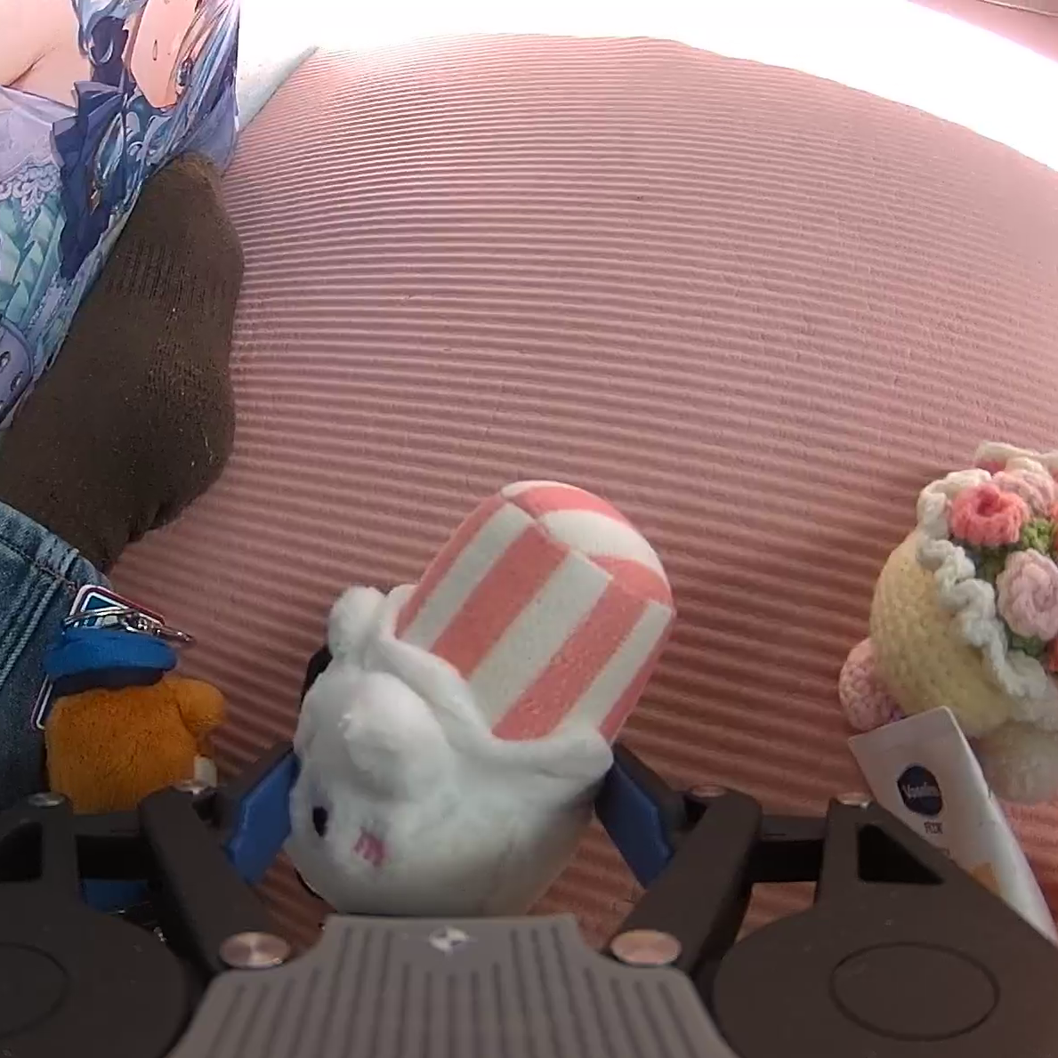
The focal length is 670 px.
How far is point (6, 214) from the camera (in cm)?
16.0
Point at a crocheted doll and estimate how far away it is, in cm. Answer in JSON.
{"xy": [972, 613], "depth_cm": 10.0}
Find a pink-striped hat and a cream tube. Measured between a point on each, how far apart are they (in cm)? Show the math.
Pink-striped hat: pixel (545, 613), depth ≈ 11.0 cm
Cream tube: pixel (944, 811), depth ≈ 11.4 cm
Offset in the image plane ≈ 10.6 cm
Depth offset = 11.4 - 11.0 = 0.4 cm
Total distance = sqrt(offset in the image plane^2 + depth offset^2) = sqrt(10.6^2 + 0.4^2) = 10.6 cm
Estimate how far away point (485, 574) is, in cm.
11.4
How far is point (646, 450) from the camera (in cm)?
20.6
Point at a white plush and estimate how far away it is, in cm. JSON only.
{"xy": [408, 801], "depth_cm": 10.5}
